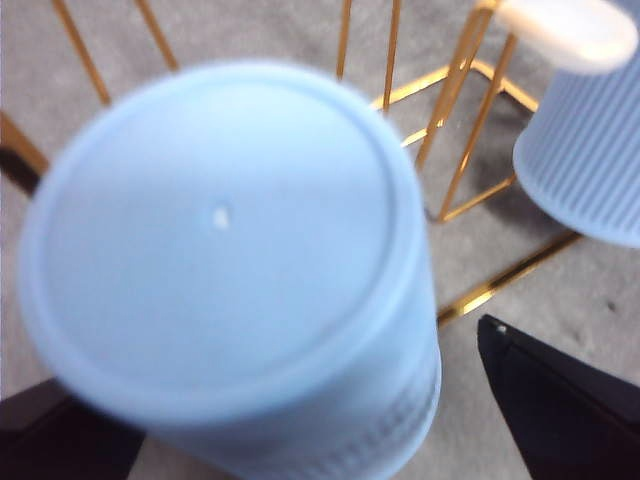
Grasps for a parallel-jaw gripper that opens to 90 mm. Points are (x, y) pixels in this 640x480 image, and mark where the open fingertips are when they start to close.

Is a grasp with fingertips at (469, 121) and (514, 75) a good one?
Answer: Yes

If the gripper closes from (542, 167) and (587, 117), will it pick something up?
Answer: No

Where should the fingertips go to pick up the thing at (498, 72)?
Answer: [[453, 101], [517, 119]]

